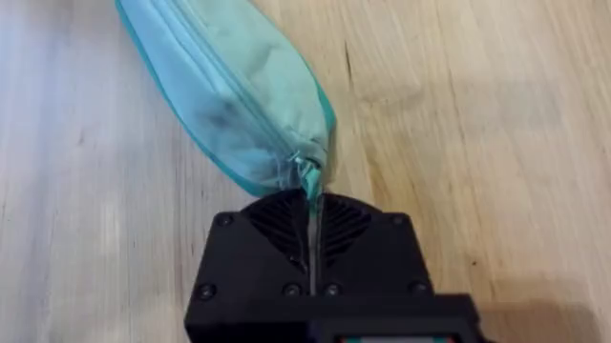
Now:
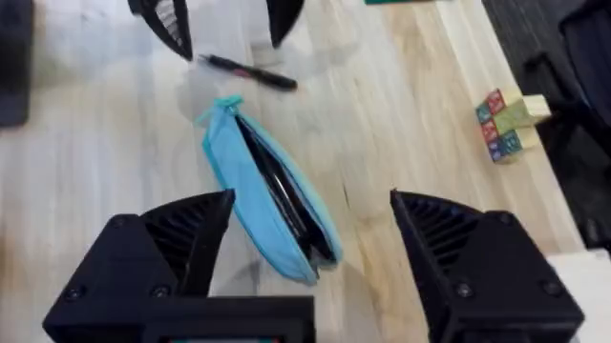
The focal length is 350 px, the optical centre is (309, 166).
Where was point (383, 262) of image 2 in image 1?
[412, 180]
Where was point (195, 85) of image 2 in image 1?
out of view
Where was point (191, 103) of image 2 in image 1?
out of view
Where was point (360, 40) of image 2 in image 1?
out of view
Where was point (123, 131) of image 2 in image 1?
out of view
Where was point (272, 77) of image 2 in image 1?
out of view
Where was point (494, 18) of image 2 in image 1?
out of view
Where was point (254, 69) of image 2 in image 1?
out of view
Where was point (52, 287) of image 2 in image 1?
out of view
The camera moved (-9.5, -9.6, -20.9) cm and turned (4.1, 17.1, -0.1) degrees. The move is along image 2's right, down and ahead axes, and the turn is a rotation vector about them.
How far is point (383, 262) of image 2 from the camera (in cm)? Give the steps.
Match in image 1: (412, 180)
Lens distortion: small
With the camera's turn undone = (412, 180) rotated by (-4.1, -17.1, 0.1) degrees = (305, 204)
Disparity in x = 305 − 383 = -78 px
Pixels from centre = 305 − 309 = -4 px
Depth = (focal length × move right − pixels from centre × move ahead) / disparity = (350 × (-9.5) − (-4) × (-20.9)) / (-78) = (-3325 − 83.6) / (-78) = -3408.6 / (-78) = 43.7 cm
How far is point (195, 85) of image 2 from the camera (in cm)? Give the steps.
Match in image 1: out of view, so can't triangulate
Depth by eye ≈ 48.4 cm
